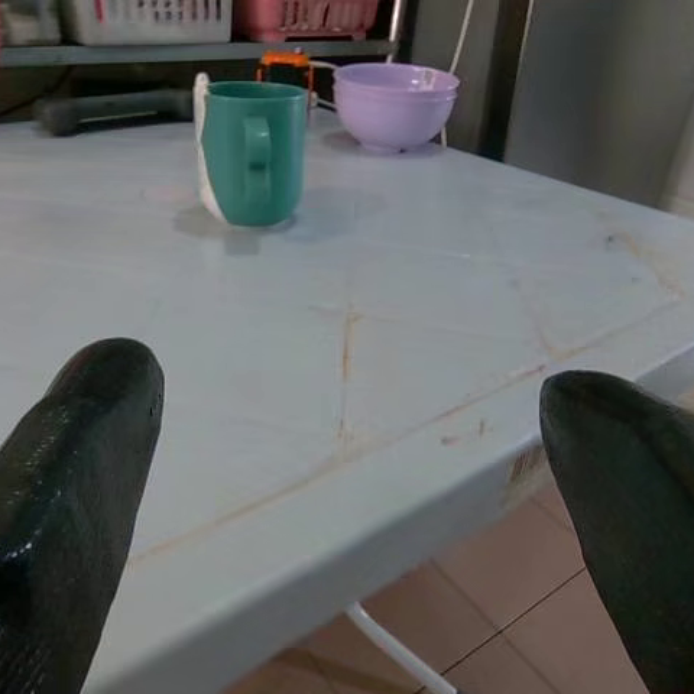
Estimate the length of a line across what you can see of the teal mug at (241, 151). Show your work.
Physical size ≈ 7.5 cm
Edges: (199, 149), (303, 155)
Apparent size = √((303 − 199)² + (155 − 149)²) = 104 px
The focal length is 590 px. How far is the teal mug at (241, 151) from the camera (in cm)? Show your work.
Depth = focal length × physical size / apparent size = 590 × 7.5 / 104 = 42.5 cm
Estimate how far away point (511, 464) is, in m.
0.254
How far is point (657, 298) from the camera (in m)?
0.383
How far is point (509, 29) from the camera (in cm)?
87.5
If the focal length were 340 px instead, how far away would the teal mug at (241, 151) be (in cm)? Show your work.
Depth = focal length × physical size / apparent size = 340 × 7.5 / 104 = 24.5 cm
